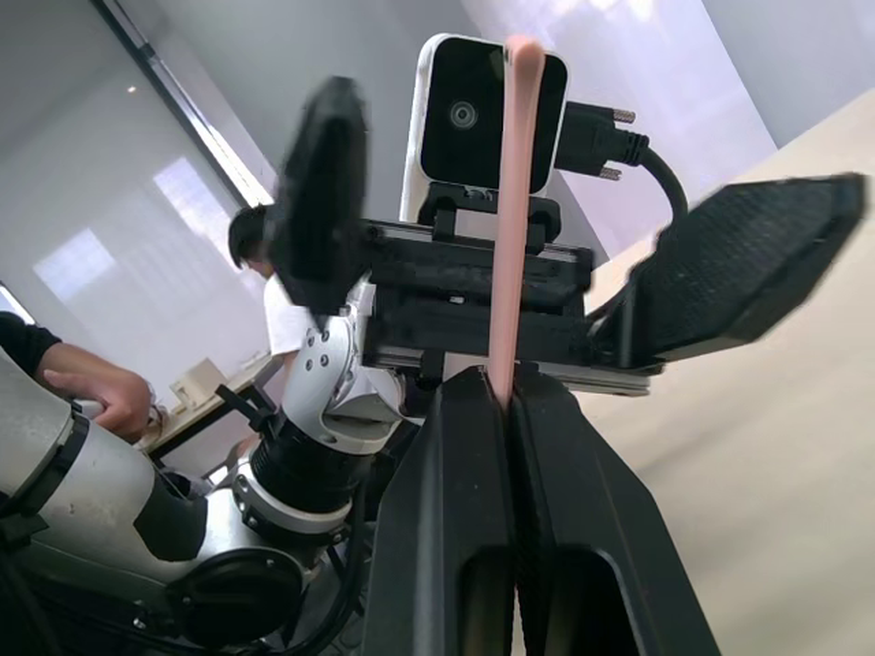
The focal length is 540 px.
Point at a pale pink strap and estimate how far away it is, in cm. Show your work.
Location: (524, 55)
Edge pixels: (506, 406), (525, 38)
Apparent size = √((525 − 506)² + (406 − 38)²) = 368 px
Actual size ≈ 5.2 cm
Depth = focal length × actual size ÷ apparent size = 540 × 5.2 ÷ 368 = 7.6 cm
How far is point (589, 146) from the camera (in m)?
0.17
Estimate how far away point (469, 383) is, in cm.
8.1
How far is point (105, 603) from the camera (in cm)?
24.0
